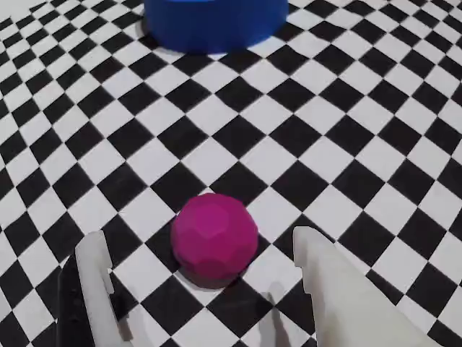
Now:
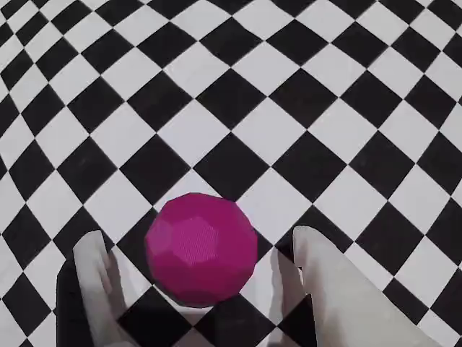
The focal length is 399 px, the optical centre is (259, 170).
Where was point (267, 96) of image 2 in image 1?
[267, 135]
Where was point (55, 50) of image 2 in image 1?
[94, 95]
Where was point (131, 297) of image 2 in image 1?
[155, 283]
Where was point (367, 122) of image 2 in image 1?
[346, 153]
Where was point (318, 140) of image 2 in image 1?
[307, 167]
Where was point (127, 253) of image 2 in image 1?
[153, 249]
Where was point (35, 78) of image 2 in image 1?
[77, 116]
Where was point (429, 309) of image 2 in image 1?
[405, 294]
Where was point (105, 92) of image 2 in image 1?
[138, 129]
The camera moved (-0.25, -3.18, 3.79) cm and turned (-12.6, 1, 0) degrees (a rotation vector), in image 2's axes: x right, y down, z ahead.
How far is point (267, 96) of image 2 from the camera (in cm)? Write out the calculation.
In image 1: (267, 135)
Lens distortion: small
Without the rotation = (267, 135) rotated by (12.6, -1, 0) degrees = (260, 43)
Shift in y = 43 - 96 = -53 px
Pixels from centre = 43 - 170 = -127 px
Depth = (focal length * move down - pixels from centre * move ahead) / shift = (399 * (-3.18) - (-127) * 3.79) / (-53) = (-1268.82 - (-481.33)) / (-53) = -787.49 / (-53) = 14.9 cm
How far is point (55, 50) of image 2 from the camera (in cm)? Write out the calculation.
In image 1: (94, 95)
Lens distortion: too large to triangulate
Estimated depth: about 16.1 cm
